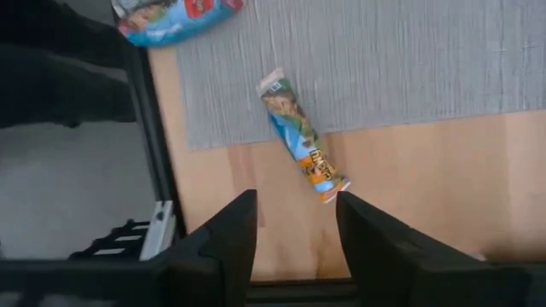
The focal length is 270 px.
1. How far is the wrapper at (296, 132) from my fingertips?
My estimate: 14.7 cm.
